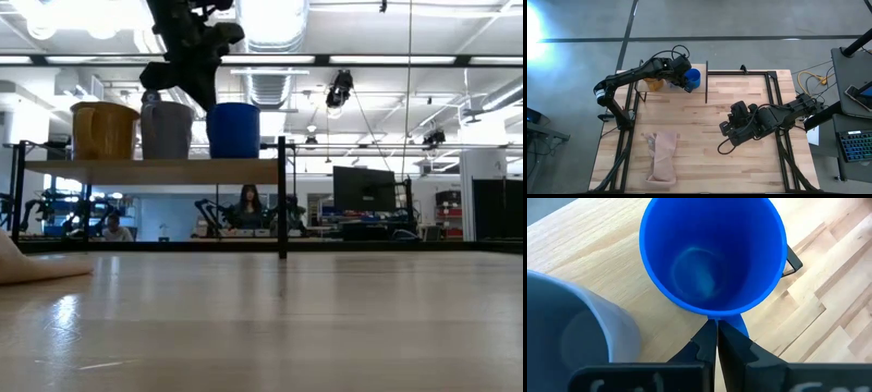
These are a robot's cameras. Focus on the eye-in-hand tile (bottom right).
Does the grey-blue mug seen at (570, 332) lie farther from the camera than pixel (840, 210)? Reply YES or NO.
NO
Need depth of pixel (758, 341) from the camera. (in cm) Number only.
34.1
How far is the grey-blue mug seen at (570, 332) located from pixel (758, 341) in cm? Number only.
30.0
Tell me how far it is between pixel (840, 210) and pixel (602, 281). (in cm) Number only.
51.4
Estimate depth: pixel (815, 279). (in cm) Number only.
37.2
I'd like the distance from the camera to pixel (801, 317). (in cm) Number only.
35.8
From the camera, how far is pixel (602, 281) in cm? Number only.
17.4
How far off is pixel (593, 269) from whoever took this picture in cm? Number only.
17.4
